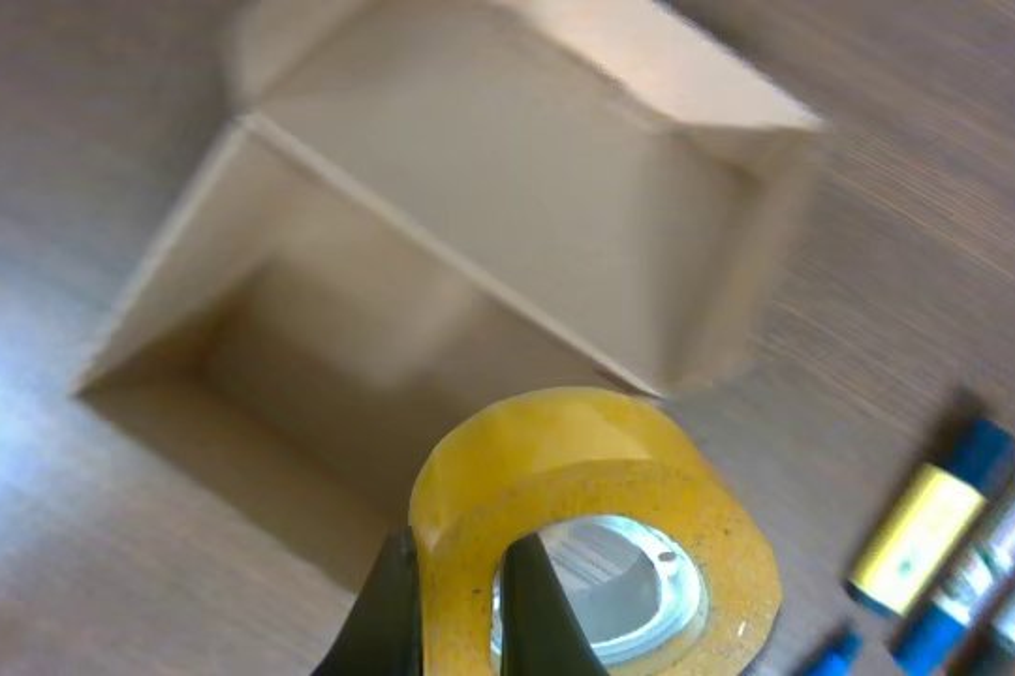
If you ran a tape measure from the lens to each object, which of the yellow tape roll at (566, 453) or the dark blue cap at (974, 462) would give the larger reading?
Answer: The dark blue cap.
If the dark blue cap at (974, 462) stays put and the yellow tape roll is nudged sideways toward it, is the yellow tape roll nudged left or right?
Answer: Right.
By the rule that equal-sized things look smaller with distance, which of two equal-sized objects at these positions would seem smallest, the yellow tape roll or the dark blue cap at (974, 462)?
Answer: The dark blue cap.
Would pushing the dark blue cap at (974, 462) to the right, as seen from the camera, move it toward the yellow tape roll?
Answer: No.
